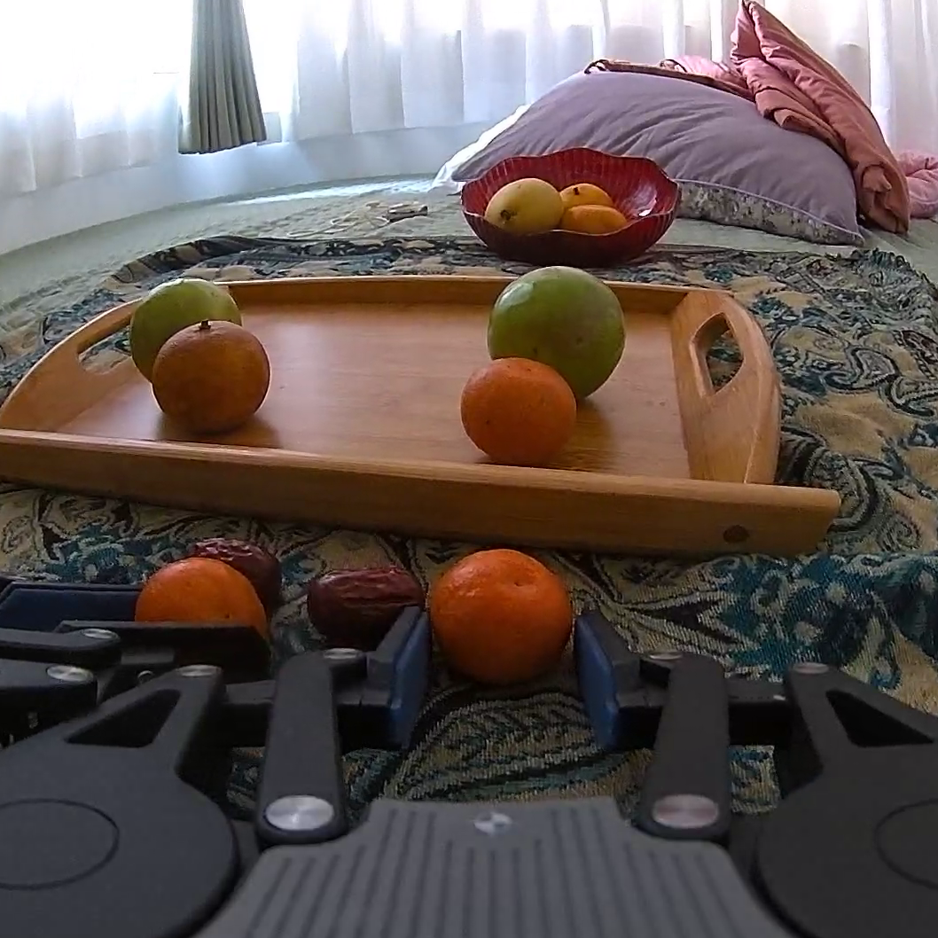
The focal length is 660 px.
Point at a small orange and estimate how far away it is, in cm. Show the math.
Position in the image: (501, 613)
Edge pixels: (480, 551), (523, 681)
Apparent size = √((523 - 480)² + (681 - 551)²) = 137 px
Real size ≈ 3.3 cm
Depth = focal length × real size / apparent size = 660 × 3.3 / 137 = 15.9 cm
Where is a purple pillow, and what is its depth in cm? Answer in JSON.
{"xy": [737, 168], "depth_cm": 83.5}
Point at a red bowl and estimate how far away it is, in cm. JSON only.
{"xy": [638, 189], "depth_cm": 63.0}
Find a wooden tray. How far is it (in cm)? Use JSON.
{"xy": [97, 441], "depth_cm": 22.3}
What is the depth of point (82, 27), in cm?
109.3
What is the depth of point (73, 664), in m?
0.094
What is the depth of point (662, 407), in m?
0.279
